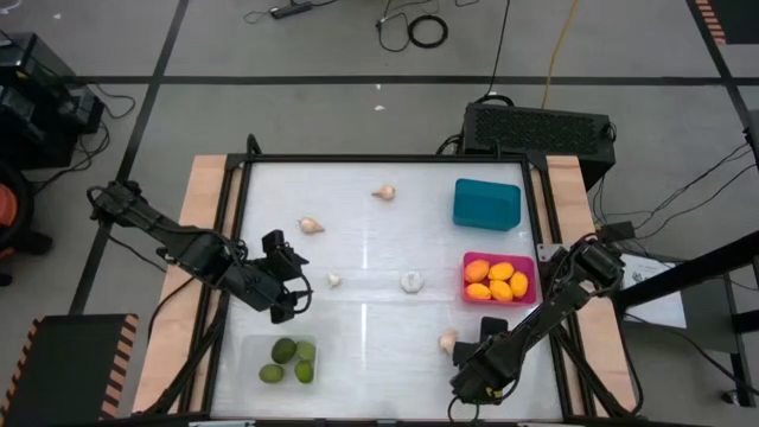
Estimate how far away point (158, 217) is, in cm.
63.7
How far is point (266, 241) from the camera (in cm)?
76.5
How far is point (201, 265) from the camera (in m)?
0.605
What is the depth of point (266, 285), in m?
0.615
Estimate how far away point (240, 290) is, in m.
0.595
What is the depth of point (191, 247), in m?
0.608
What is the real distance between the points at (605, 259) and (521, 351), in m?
0.217
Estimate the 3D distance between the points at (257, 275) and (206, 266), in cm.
8.8
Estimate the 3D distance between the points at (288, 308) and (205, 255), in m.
0.183
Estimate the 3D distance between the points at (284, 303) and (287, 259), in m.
0.087
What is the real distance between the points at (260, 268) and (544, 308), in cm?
50.8
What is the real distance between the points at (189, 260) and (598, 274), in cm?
68.2
